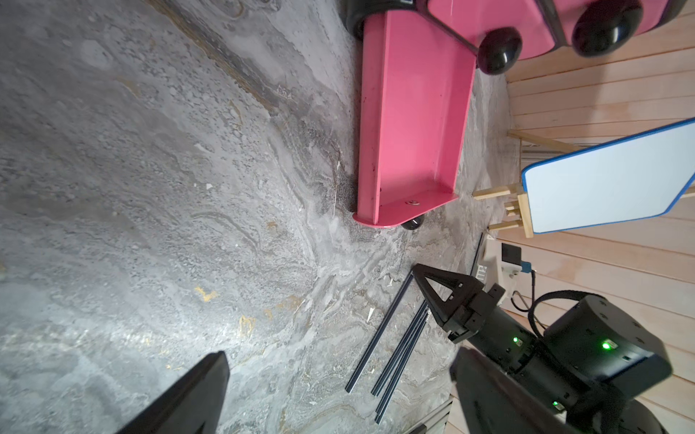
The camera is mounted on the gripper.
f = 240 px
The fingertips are 109 mm off the tabletop.
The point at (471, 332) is 99 mm above the tabletop.
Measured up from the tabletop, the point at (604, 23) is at 150 mm.
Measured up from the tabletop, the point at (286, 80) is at 0 mm.
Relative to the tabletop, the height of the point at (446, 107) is 22 mm.
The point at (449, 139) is 28 mm above the tabletop.
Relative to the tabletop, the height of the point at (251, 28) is 0 mm.
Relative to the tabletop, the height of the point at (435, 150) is 16 mm.
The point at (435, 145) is 16 mm above the tabletop.
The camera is 164 mm above the tabletop.
